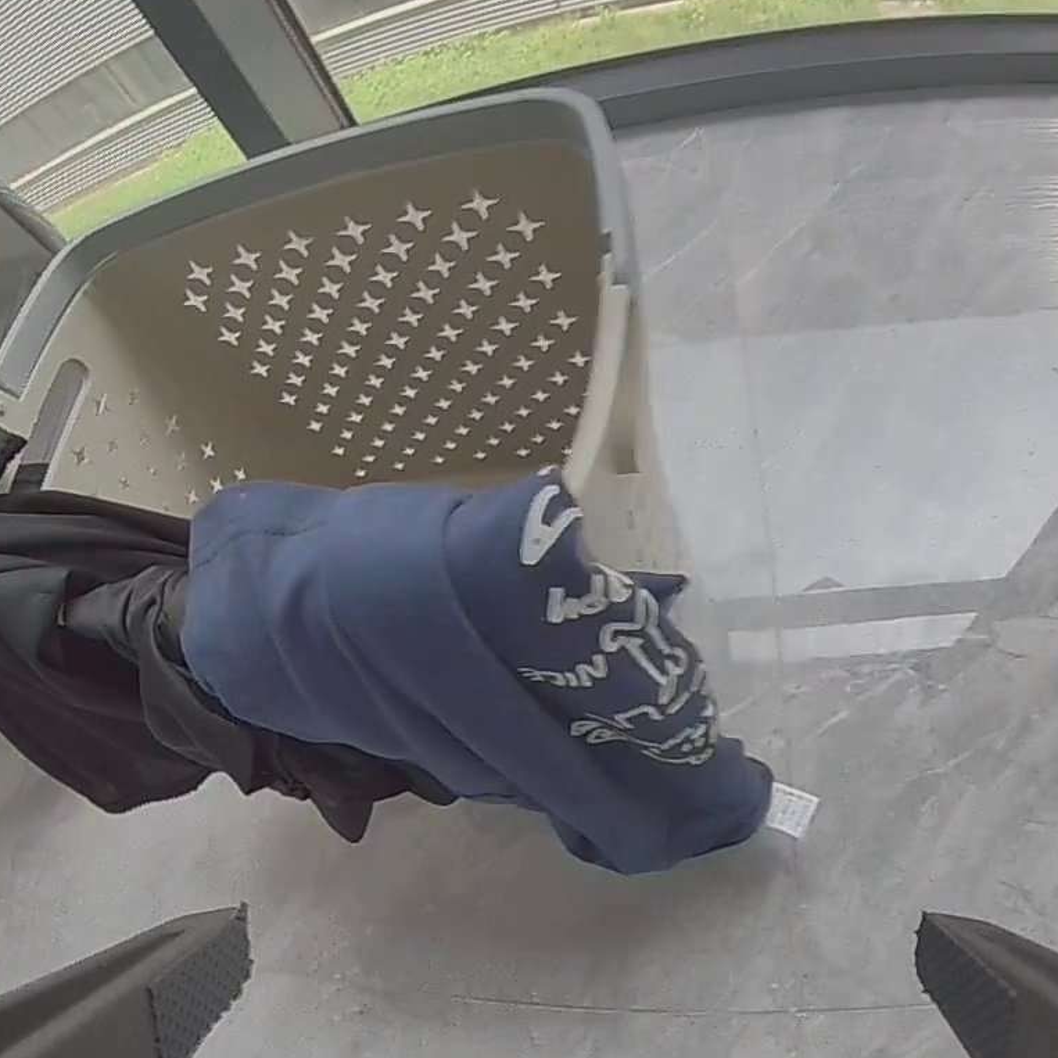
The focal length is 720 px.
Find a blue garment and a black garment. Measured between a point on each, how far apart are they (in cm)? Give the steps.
Blue garment: pixel (445, 630), depth ~ 20.9 cm
Black garment: pixel (49, 601), depth ~ 28.8 cm
Difference in the image plane ~ 20.3 cm
Depth difference = 28.8 - 20.9 = 7.9 cm
Total distance = sqrt(difference in the image plane**2 + depth difference**2) = sqrt(20.3**2 + 7.9**2) = 21.8 cm
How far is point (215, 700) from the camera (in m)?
0.274
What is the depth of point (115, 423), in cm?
44.1
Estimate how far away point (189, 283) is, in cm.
42.7
